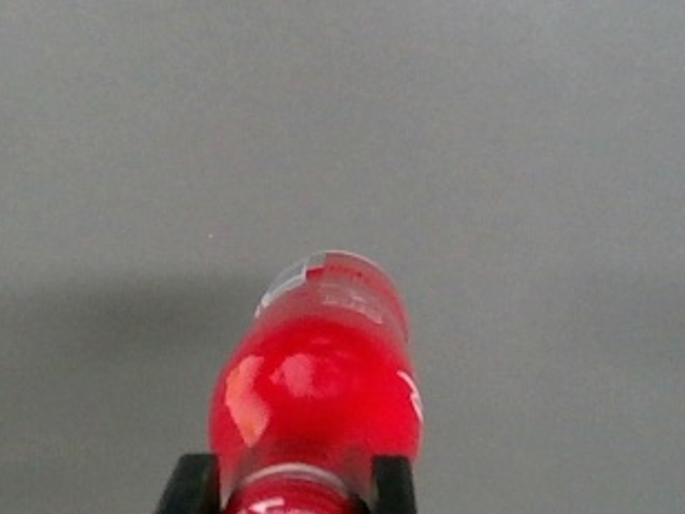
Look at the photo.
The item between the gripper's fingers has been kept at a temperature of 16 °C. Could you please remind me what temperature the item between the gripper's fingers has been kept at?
It has been kept at 16 °C.

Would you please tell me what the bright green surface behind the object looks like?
The surface is grey, not green.

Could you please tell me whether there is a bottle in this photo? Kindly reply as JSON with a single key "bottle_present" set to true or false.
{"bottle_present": true}

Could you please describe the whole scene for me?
A shiny red bottle with some white markings lies near the bottom of the view, with its cap end toward the camera. Two dark gripper fingertips are on either side of it at the lower edge. The background is a plain grey surface with soft, darker shadows.

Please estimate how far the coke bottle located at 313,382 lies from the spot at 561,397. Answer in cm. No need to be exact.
42cm

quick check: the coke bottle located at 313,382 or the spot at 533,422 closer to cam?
The coke bottle located at 313,382

